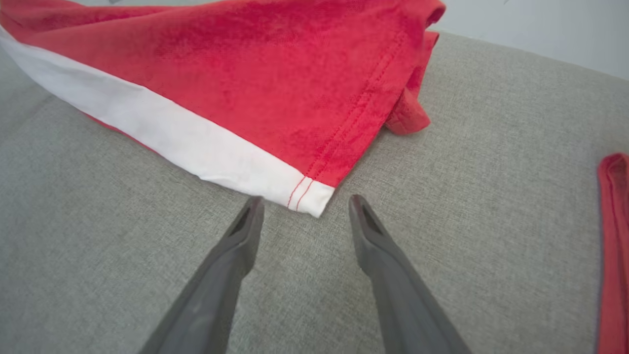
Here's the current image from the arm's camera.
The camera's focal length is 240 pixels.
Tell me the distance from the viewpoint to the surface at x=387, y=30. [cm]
About 12.1 cm

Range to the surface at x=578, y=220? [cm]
About 11.4 cm

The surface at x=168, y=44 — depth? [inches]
About 5.7 in

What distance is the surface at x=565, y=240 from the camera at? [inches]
About 4.3 in

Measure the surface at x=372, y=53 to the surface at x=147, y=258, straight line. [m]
About 0.158 m

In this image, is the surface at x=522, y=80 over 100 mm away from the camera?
Yes

